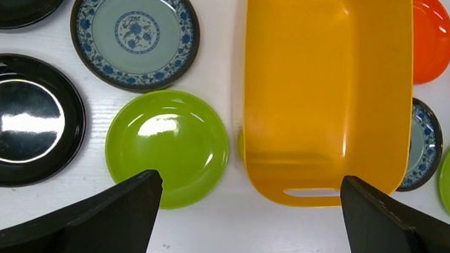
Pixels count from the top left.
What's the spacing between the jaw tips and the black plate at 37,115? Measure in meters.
Distance is 0.352 m.
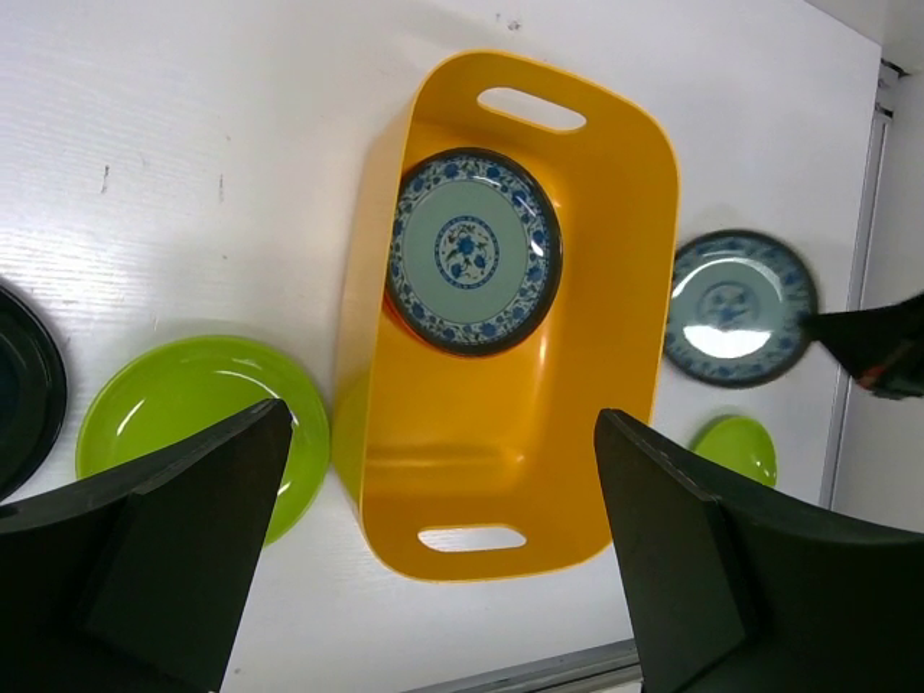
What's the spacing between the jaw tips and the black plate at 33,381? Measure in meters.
Distance is 0.289 m.
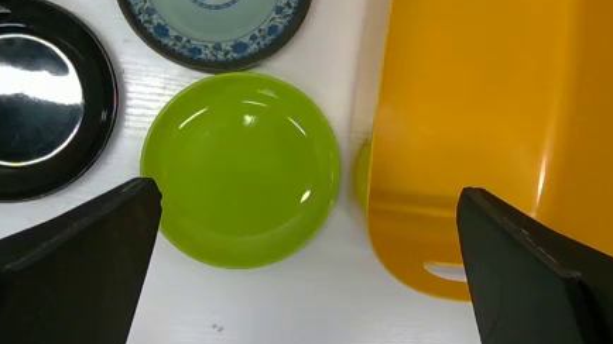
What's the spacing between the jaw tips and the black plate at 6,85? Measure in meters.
Distance is 0.344 m.
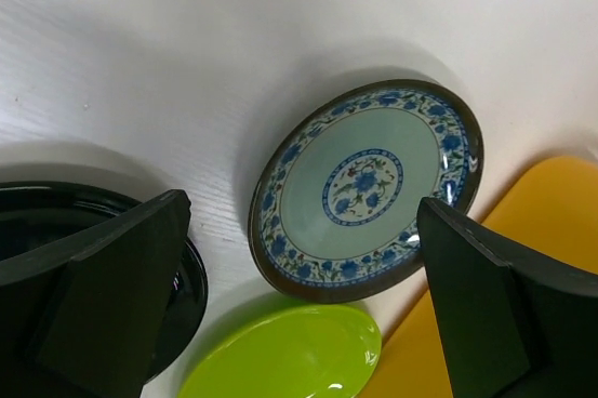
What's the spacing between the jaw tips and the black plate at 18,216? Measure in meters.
Distance is 0.117 m.
